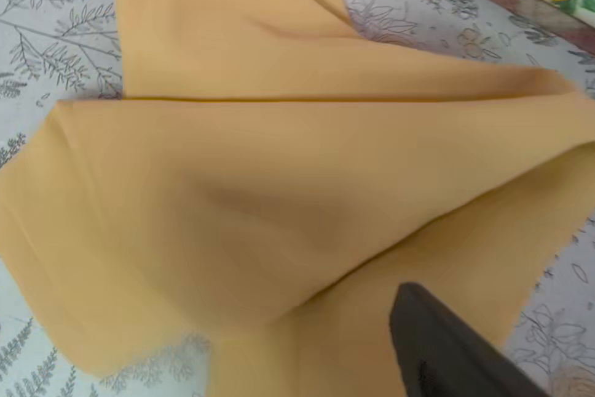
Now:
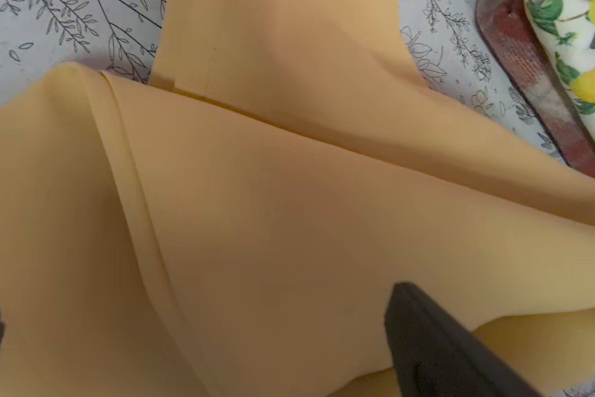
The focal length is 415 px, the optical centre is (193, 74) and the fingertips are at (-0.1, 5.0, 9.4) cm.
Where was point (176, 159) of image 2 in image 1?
[110, 149]
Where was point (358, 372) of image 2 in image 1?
[313, 286]
